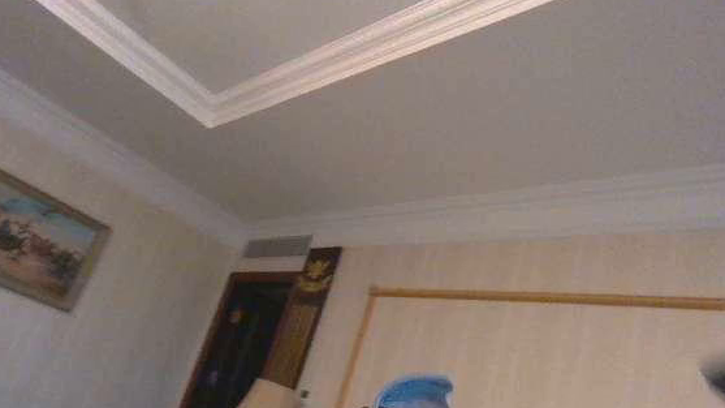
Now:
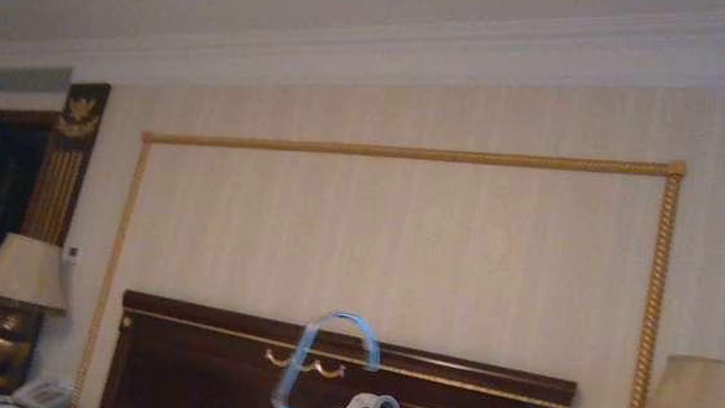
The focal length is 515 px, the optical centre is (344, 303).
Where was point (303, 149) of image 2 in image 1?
[526, 298]
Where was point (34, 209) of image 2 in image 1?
[274, 355]
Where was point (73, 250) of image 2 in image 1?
[305, 393]
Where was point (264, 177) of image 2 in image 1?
[486, 327]
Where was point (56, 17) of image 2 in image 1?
[303, 199]
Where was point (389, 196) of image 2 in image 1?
[629, 345]
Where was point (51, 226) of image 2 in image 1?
[287, 371]
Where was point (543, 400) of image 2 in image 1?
out of view
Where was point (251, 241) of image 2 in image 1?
[475, 390]
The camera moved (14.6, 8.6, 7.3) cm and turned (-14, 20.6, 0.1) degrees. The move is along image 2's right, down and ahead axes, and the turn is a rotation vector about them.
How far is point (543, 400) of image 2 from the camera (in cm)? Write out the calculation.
In image 1: out of view, so can't triangulate
Depth ≈ 169.7 cm
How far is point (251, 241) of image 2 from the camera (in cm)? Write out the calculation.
In image 1: (475, 390)
Lens distortion: small
Corrected for the turn = (475, 390) rotated by (14, -20.6, -0.1) degrees = (286, 261)
Parallax in x = 286 - 251 = 35 px
Pixels from centre = 286 - 344 = -58 px
Depth = (focal length · move right - pixels from centre · move ahead) / parallax = (515 · 14.6 - (-58) · 7.3) / 35 = (7519 - (-423.4)) / 35 = 7942.4 / 35 = 226.9 cm
